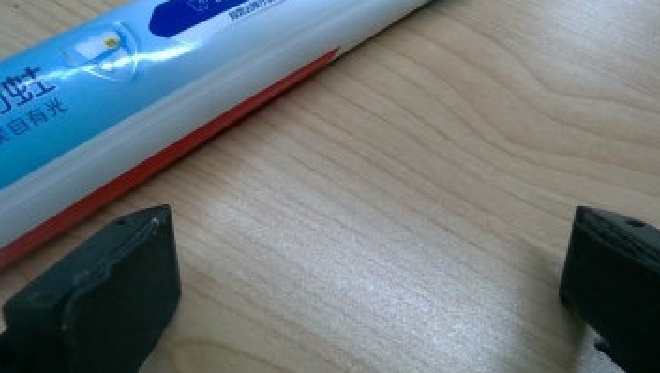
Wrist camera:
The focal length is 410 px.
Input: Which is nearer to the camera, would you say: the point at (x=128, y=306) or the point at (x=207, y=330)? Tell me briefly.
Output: The point at (x=128, y=306), I think.
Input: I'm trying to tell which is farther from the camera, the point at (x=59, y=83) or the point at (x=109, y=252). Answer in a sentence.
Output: That would be the point at (x=59, y=83).
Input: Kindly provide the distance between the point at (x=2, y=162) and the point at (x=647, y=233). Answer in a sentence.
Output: That's roughly 12 centimeters.
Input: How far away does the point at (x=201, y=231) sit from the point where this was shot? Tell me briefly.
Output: 11 centimeters.
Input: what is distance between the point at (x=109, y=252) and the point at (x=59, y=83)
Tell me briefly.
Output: About 4 centimeters.
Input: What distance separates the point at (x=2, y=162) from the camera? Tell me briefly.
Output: About 8 centimeters.
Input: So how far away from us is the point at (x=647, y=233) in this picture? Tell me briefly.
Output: Approximately 7 centimeters.
